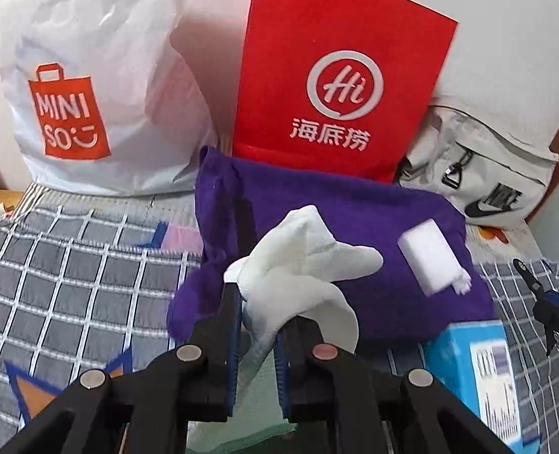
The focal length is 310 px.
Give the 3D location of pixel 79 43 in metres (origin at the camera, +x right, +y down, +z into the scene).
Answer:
(-0.154, -0.144, 0.175)

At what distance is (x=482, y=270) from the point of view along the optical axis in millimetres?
397

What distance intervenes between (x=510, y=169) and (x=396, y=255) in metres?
0.254

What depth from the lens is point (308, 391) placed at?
7.1cm

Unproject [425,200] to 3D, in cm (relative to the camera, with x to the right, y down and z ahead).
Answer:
(21.3, -3.7, 41.7)

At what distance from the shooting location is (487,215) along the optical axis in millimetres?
438

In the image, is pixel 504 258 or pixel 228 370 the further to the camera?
pixel 504 258

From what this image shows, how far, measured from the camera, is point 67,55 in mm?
179

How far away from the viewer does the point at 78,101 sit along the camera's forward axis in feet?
0.689

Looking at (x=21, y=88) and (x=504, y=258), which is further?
(x=504, y=258)

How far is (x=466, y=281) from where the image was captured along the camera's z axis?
331 millimetres

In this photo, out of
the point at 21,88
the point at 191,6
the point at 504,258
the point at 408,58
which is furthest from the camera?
the point at 504,258

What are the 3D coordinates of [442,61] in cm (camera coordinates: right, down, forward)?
(19.2, -18.5, 28.5)

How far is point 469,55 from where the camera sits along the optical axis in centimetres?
38.5

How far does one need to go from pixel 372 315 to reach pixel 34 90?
0.407 m

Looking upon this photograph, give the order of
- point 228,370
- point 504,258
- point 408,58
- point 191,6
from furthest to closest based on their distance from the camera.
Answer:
point 504,258 → point 191,6 → point 408,58 → point 228,370

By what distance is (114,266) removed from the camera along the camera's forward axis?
0.927 feet

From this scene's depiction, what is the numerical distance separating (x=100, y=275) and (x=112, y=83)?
0.184 m

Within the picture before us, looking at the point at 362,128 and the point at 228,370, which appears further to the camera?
the point at 362,128

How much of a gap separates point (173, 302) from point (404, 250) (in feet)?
0.877

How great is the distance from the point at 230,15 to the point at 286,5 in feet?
0.429

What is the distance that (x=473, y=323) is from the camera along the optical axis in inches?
10.34

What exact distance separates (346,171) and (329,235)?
28.5 cm
